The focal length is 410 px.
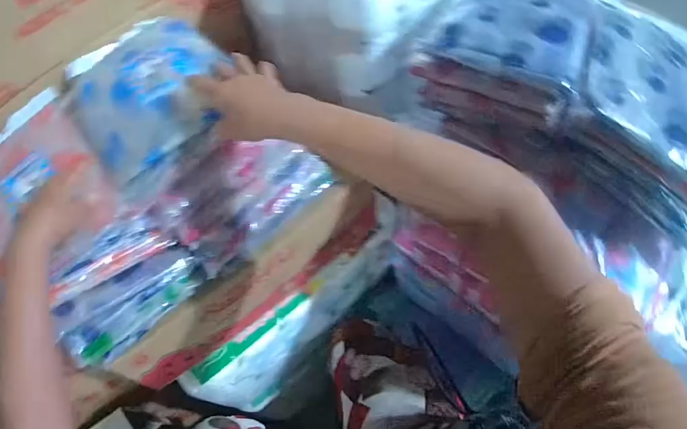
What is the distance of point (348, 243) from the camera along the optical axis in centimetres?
67.8

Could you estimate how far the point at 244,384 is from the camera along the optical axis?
0.685m

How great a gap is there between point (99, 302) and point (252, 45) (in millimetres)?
590

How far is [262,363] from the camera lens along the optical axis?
0.678 meters

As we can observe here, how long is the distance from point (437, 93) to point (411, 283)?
35.1cm

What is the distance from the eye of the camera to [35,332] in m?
0.261

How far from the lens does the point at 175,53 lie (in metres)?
0.498

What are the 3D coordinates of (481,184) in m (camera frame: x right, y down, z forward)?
(0.106, -0.021, 0.302)

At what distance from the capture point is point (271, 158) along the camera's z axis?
1.690 ft

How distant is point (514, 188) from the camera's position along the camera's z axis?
29.3cm

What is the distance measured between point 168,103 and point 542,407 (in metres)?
0.478

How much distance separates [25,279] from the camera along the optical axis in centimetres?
27.3

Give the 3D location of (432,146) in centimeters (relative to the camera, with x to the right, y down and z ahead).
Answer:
(7.1, -5.2, 31.8)

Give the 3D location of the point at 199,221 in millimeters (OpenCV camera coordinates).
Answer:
(-176, 10, 486)

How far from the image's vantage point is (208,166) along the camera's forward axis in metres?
0.473
